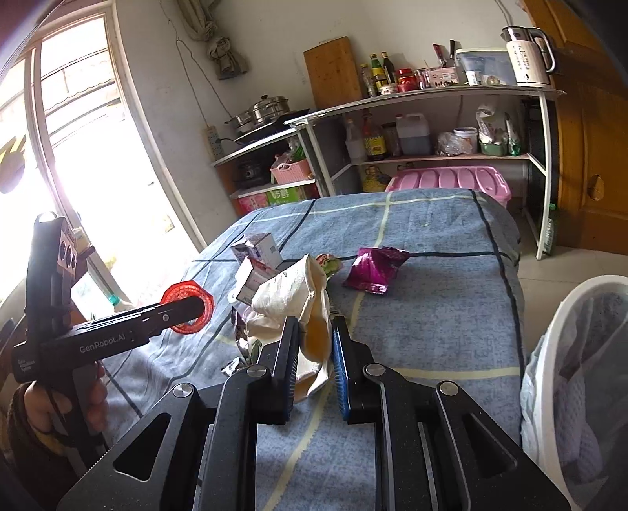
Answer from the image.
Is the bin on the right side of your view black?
No, the bin on the right is white.
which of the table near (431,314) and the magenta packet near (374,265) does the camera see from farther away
the magenta packet
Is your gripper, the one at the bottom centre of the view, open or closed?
My gripper is partly open, with a gap between its two black fingers.
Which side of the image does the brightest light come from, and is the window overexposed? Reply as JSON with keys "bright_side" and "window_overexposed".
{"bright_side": "left", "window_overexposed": true}
